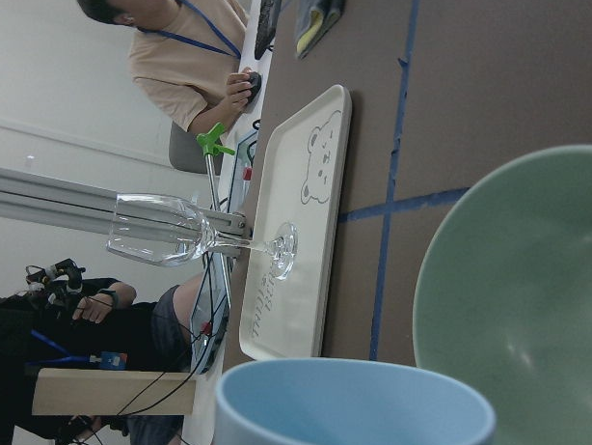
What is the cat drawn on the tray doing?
It's a bear's face, not a cat.
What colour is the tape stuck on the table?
The tape is blue.
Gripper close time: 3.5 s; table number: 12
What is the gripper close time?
3.5 s
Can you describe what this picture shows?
A sideways view of a brown tabletop marked with tape, holding a tray, a stemmed glass and round dishes, with people in the background.
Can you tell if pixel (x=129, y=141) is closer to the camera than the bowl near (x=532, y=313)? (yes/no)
No
